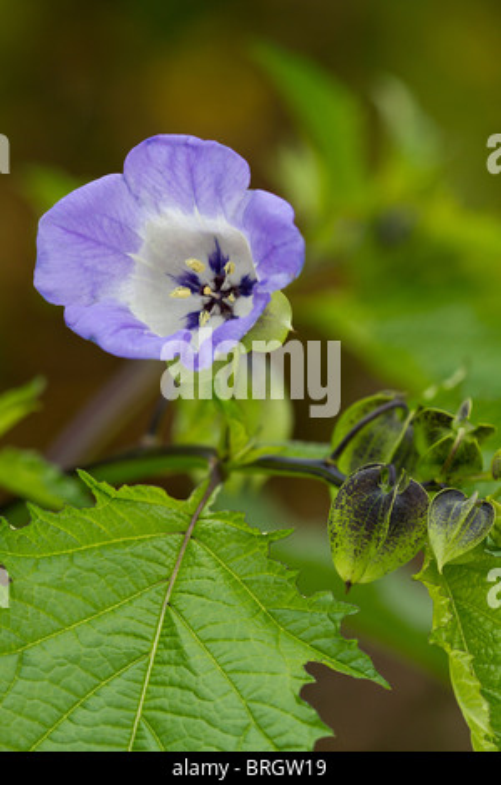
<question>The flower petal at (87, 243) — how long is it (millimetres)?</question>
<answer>21 millimetres</answer>
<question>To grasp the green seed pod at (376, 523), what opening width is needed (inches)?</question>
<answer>0.7 inches</answer>
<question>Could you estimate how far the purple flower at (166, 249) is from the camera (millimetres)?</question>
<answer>234 millimetres</answer>
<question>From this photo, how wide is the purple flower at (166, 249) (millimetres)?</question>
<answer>38 millimetres</answer>
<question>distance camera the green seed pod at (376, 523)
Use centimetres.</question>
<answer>21.2 centimetres</answer>
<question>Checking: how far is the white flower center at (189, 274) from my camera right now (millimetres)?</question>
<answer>242 millimetres</answer>
